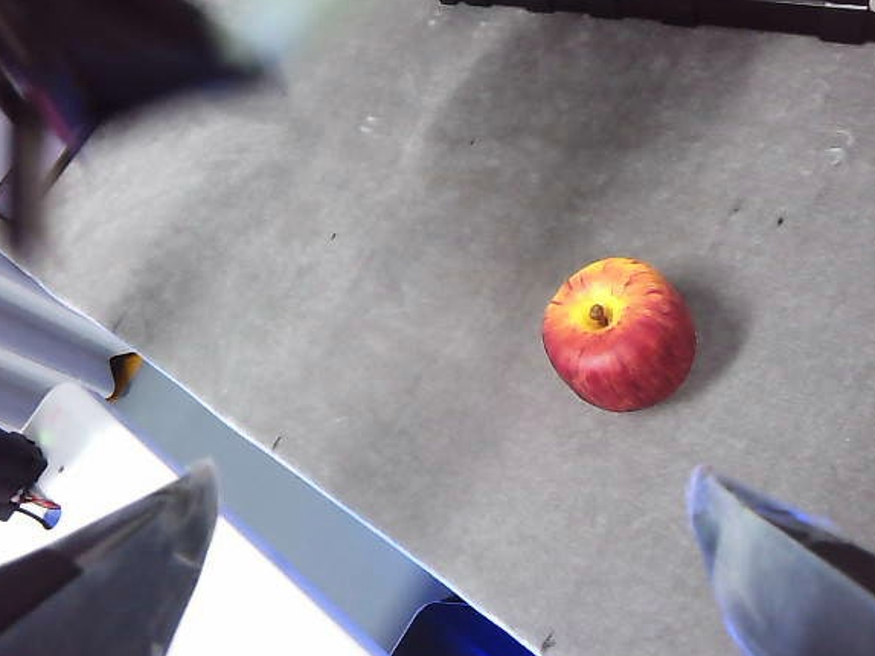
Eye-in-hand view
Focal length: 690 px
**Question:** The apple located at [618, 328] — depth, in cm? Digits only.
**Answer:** 31.4

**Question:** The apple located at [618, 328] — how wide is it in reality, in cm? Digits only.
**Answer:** 7.4

